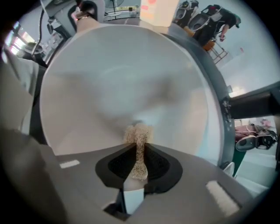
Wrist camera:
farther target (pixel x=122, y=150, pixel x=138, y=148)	Pixel x=138, y=148.
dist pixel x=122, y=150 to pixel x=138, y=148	0.032 m.
